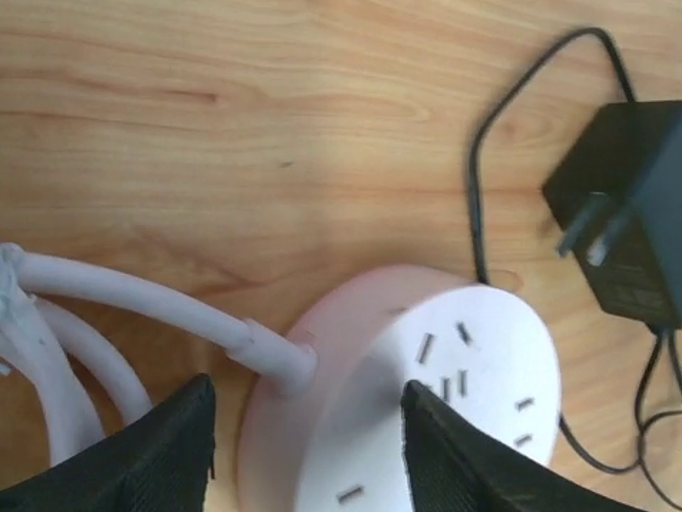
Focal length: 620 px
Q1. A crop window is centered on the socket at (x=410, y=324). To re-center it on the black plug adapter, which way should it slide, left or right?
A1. Right.

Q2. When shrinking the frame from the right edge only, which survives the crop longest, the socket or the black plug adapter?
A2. The socket.

